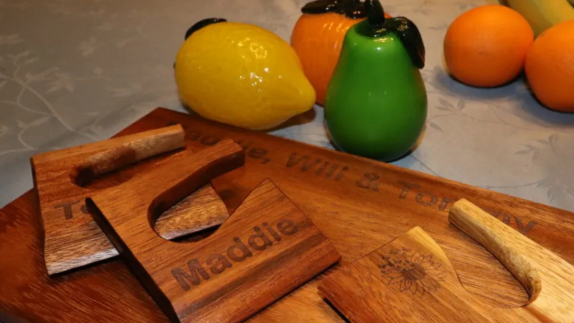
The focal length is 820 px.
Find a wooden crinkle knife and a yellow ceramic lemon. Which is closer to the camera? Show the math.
Wooden crinkle knife: pixel (460, 321), depth: about 40.3 cm
Yellow ceramic lemon: pixel (241, 75), depth: about 52.8 cm
Comparison: 40.3 < 52.8
Closer to the camera: wooden crinkle knife
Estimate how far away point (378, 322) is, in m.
0.407
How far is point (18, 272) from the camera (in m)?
0.446
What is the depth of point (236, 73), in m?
0.528
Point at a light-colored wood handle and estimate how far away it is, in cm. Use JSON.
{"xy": [536, 272], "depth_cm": 42.3}
